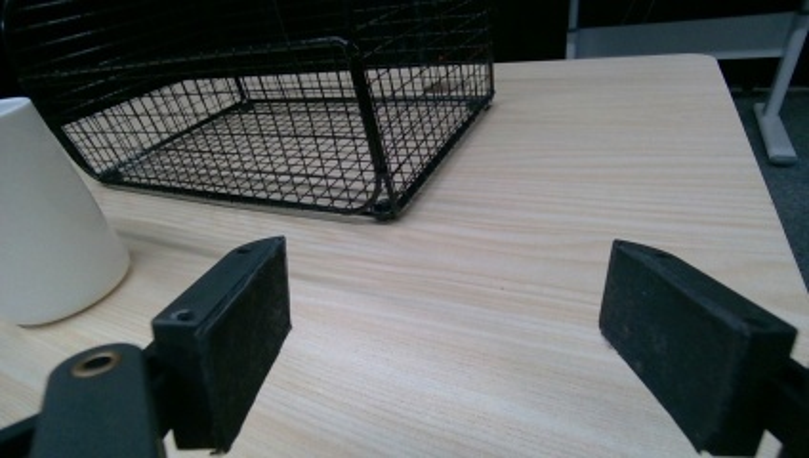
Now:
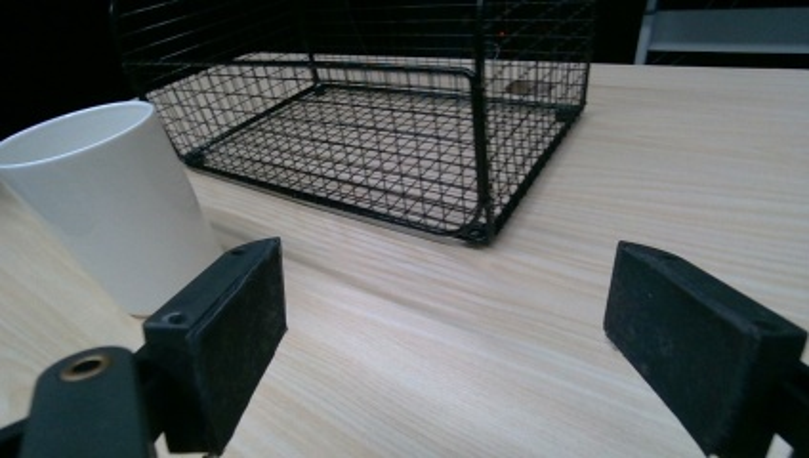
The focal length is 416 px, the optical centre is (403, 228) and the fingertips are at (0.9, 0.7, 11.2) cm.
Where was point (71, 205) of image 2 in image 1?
out of view
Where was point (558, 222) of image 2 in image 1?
[465, 193]
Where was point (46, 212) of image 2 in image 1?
out of view
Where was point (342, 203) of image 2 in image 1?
[255, 198]
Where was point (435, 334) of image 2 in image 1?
[339, 303]
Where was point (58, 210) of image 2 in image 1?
out of view
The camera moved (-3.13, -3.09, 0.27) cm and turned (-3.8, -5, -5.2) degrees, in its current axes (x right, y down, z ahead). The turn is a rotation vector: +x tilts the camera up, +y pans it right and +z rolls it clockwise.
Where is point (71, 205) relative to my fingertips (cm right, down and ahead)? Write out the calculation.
Match in image 1: out of view, so can't triangulate
Depth by eye ~ 18.3 cm
Right of the camera ~ -14.8 cm
Down from the camera ~ -1.0 cm
Offset = (right, down, depth) - fingertips = (-14.8, -1.0, 18.3) - (0.9, 0.7, 11.2) = (-15.7, -1.7, 7.1) cm
Between the fingers? no
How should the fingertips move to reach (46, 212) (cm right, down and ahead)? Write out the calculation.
Match in image 1: out of view, so can't triangulate
Depth by eye ~ 18.5 cm
Right of the camera ~ -16.1 cm
Down from the camera ~ -0.7 cm
Offset = (right, down, depth) - fingertips = (-16.1, -0.7, 18.5) - (0.9, 0.7, 11.2) = (-17.0, -1.4, 7.3) cm
Between the fingers? no
